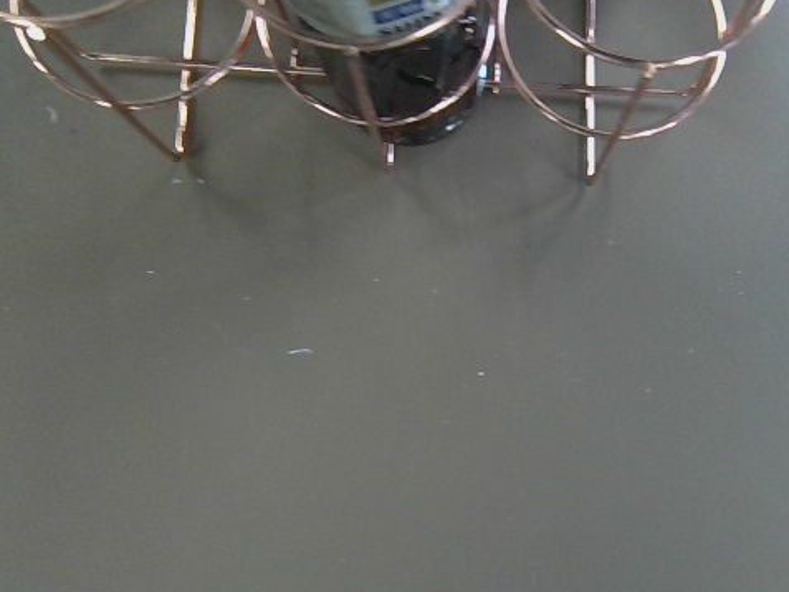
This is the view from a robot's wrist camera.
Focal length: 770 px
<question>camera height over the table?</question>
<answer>0.332 m</answer>
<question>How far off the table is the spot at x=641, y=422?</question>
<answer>0.000 m</answer>
